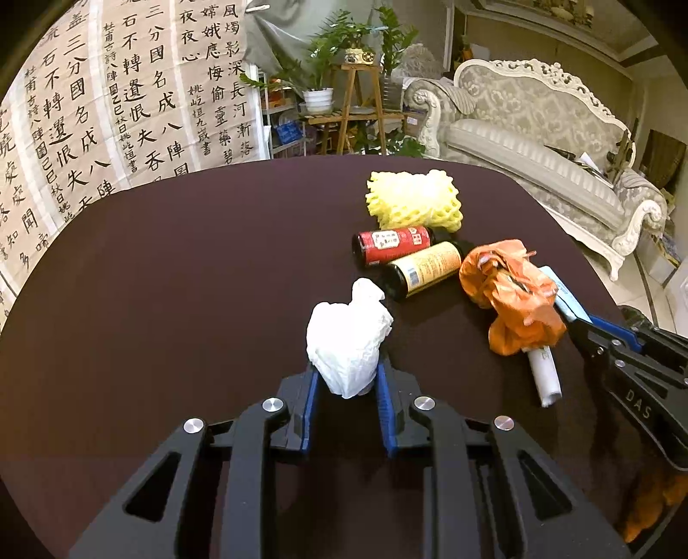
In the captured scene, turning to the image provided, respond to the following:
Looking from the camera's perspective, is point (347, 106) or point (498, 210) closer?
point (498, 210)

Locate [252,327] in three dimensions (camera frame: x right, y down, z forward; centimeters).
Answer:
(-5.6, 2.2, 14.8)

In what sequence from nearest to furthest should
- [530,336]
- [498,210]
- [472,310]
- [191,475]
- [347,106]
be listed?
[191,475]
[530,336]
[472,310]
[498,210]
[347,106]

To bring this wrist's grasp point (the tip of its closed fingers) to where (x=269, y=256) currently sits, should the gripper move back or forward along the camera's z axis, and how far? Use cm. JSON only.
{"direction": "forward", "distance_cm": 5.9}

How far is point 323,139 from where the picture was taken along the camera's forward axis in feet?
4.447

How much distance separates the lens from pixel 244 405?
0.116 m

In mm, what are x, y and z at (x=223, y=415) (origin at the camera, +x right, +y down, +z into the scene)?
(-63, 63, 112)

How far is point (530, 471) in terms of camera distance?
1.84 inches

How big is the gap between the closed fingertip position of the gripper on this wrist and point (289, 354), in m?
0.032

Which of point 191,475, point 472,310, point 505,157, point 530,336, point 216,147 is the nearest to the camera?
point 191,475

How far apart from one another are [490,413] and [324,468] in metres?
0.088

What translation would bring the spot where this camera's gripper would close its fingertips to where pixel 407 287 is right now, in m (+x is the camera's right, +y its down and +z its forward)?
(0.034, -0.036, 0.018)

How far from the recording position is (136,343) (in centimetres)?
13.4

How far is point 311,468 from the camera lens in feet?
0.322

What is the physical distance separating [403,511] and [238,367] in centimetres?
11.1

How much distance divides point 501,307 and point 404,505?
106 mm

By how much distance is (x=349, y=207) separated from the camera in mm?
235

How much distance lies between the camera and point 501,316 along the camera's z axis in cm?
12.1

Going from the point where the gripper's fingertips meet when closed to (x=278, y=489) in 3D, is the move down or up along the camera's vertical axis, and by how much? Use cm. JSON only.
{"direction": "down", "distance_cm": 5.4}

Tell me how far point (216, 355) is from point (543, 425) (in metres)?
0.192

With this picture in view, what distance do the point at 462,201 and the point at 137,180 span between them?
1.017m

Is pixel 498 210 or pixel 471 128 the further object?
pixel 471 128

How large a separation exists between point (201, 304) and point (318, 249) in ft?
0.307

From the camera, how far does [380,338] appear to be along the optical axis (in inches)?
4.28

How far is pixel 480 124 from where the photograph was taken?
4.088 feet

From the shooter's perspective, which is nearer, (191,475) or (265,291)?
(191,475)

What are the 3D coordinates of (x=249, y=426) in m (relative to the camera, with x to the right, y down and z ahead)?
(-0.029, 0.040, 0.066)
